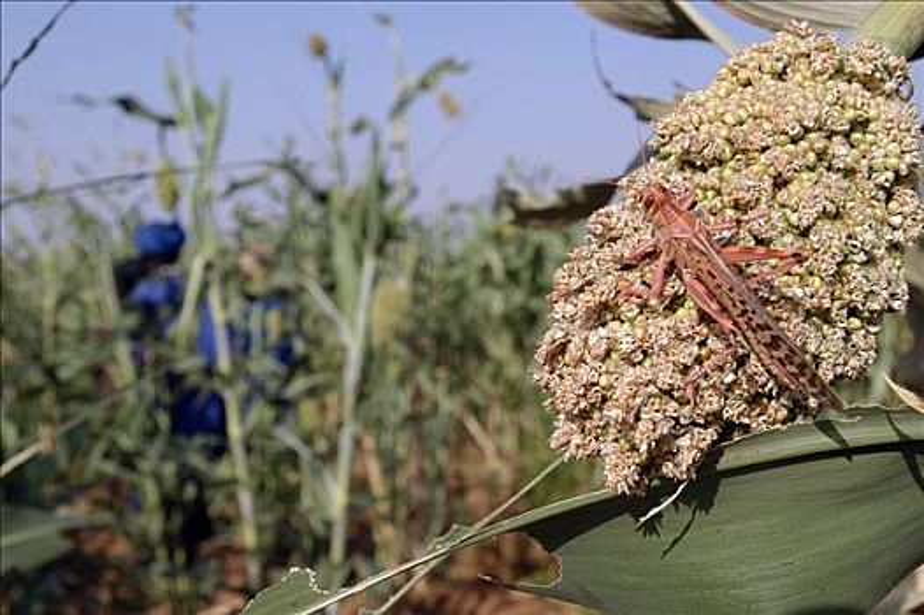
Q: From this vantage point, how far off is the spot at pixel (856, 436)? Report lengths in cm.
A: 42.4 cm
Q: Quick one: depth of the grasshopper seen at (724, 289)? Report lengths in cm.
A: 40.8 cm
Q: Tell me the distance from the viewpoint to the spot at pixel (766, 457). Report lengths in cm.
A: 41.6 cm
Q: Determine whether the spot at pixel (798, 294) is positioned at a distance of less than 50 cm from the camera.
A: yep
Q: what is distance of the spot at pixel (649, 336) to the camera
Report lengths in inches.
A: 16.2 in
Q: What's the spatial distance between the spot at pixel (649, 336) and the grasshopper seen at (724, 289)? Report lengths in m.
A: 0.020 m
